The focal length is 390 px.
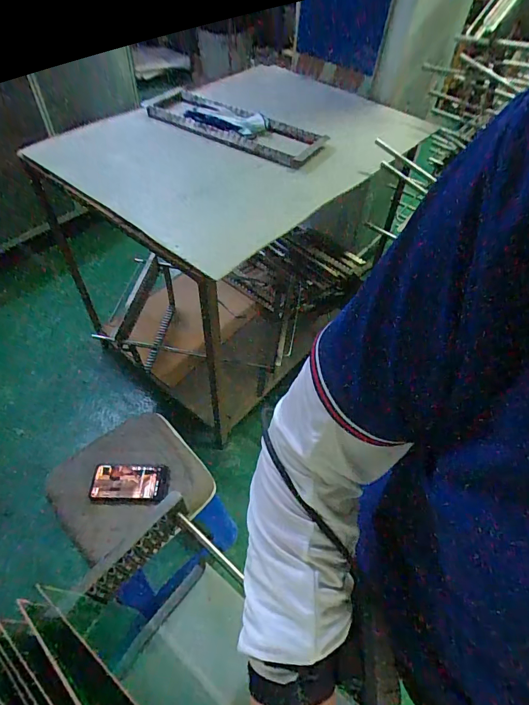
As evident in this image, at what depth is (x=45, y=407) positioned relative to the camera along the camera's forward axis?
1525 millimetres

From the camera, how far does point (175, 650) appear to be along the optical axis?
2.145 feet

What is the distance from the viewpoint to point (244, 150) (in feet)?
4.00

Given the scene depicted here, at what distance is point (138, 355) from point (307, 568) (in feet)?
3.89

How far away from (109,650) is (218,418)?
856 millimetres

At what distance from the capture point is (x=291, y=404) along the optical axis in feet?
1.02

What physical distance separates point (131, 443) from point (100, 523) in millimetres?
192

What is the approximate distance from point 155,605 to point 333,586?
0.55 metres

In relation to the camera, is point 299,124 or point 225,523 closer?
point 225,523

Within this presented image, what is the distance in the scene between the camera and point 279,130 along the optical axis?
4.418 ft

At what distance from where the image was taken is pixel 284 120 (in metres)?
1.30

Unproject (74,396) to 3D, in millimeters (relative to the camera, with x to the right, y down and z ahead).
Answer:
(-754, 174, 1569)

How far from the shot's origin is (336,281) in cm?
177.8

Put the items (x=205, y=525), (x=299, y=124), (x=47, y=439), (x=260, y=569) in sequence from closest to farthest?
1. (x=260, y=569)
2. (x=205, y=525)
3. (x=299, y=124)
4. (x=47, y=439)

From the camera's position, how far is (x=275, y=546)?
0.29 m

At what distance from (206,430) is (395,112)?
56.41 inches

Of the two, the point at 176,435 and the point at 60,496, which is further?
the point at 176,435

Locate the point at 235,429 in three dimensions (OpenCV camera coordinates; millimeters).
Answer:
(-112, 295, 1507)

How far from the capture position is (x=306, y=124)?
133.3cm

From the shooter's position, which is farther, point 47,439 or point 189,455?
point 47,439

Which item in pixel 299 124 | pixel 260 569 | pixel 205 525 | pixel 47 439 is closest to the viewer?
pixel 260 569

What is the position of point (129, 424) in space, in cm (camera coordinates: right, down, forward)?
(-34.3, 18.3, 100.5)

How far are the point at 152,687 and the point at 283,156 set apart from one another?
1262mm
